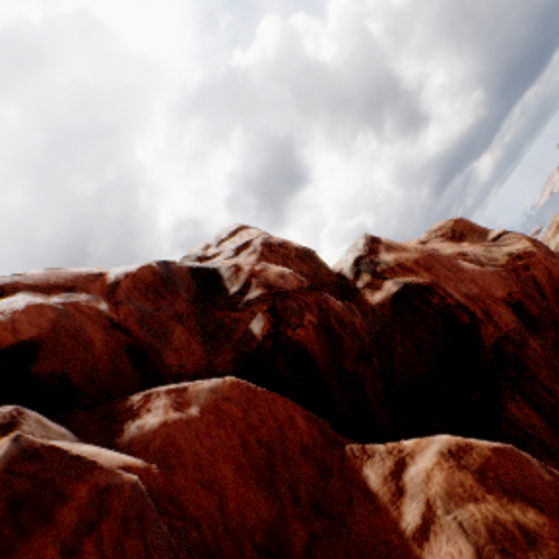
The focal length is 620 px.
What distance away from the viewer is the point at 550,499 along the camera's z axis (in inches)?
246

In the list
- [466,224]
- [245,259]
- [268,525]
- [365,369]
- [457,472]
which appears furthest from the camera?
[466,224]

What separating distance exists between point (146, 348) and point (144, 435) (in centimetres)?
296

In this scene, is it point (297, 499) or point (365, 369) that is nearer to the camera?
point (297, 499)

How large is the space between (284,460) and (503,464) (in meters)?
2.52

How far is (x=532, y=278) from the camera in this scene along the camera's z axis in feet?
46.8

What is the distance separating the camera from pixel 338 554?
19.9 feet

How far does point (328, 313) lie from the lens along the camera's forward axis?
36.5 ft

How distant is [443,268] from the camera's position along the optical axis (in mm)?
13009

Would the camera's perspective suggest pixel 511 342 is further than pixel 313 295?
Yes

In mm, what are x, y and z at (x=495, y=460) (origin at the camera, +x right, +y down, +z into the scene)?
(2485, 2091, 6658)

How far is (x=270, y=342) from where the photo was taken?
32.5 feet

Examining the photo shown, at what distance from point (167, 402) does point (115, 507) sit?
2712 mm

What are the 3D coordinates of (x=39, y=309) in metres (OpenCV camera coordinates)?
(-2.92, 0.44, 8.32)

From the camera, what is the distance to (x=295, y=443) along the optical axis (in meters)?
7.37

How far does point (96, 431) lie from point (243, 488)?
5.19 feet

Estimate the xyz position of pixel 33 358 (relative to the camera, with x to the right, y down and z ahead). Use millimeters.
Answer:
(-2819, 981, 7773)

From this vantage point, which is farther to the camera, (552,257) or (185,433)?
(552,257)

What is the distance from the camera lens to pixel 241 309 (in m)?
10.8

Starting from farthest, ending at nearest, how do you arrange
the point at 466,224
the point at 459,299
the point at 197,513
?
the point at 466,224, the point at 459,299, the point at 197,513

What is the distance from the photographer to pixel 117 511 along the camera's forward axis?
13.7ft

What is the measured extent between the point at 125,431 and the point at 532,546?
417cm

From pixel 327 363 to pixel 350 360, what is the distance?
670 millimetres
